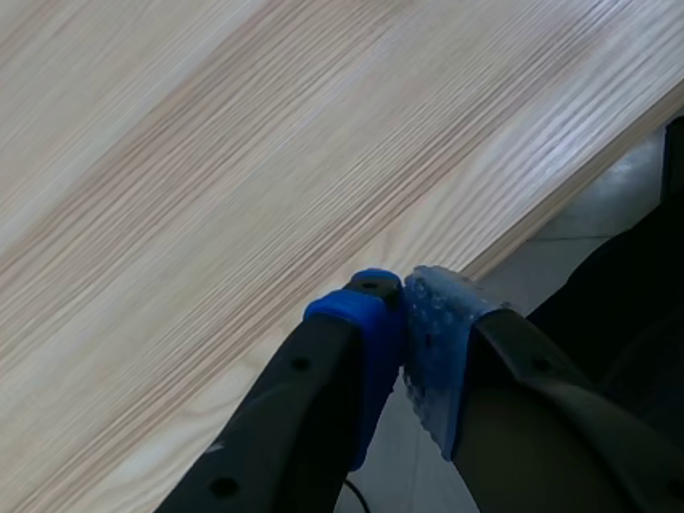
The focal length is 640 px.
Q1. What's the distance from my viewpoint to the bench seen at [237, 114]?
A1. Around 32.9 centimeters.

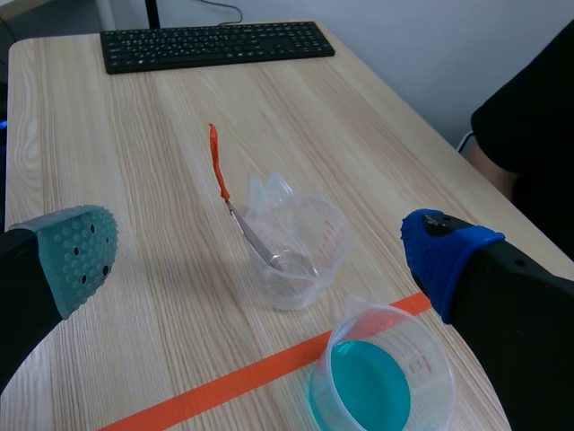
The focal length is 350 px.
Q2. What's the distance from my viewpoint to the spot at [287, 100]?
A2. Around 58.9 centimeters.

